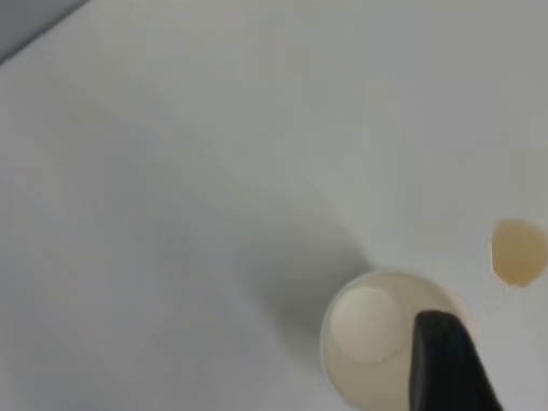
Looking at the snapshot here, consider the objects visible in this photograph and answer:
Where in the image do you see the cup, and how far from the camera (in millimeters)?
(371,342), 514 millimeters

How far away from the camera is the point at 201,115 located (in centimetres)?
52.6

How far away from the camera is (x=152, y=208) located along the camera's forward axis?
20.53 inches

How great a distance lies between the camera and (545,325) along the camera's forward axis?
0.52 m

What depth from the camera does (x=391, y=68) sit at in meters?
0.53

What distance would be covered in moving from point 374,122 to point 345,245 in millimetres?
101

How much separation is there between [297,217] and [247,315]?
0.09m

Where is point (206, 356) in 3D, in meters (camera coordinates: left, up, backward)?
(0.052, -0.117, -0.515)

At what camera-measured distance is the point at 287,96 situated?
528 mm

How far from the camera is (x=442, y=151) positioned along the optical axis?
1.723 feet

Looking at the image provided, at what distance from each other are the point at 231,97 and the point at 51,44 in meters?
0.15

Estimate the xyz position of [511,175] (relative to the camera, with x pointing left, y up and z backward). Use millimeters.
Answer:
(-189, 24, -524)

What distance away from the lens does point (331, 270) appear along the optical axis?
0.52 metres

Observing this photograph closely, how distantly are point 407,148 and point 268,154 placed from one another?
111 millimetres

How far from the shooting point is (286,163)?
0.52 m
